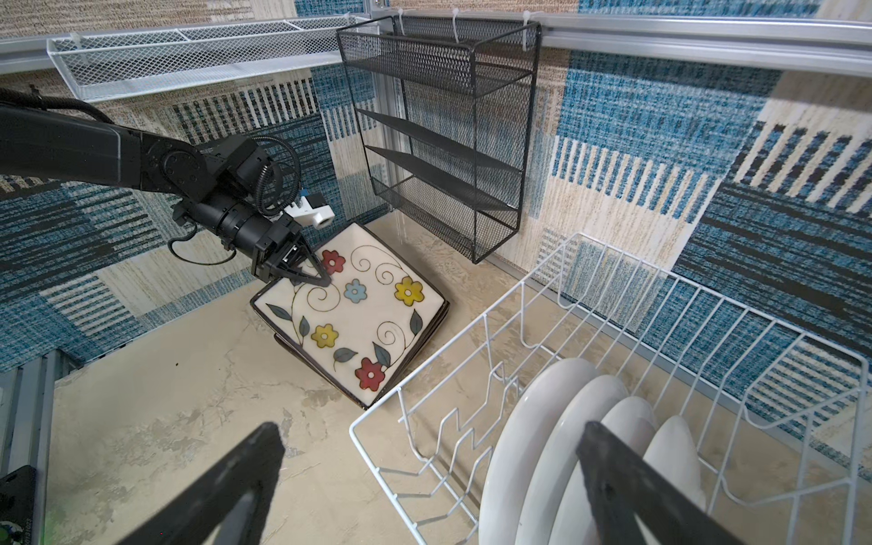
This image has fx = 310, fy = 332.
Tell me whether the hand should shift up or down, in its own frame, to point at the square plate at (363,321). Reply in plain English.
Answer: Move down.
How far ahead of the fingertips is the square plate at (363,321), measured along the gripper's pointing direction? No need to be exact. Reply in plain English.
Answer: Roughly 13 inches ahead of the tips.
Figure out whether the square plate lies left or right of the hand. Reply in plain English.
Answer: My answer: left.
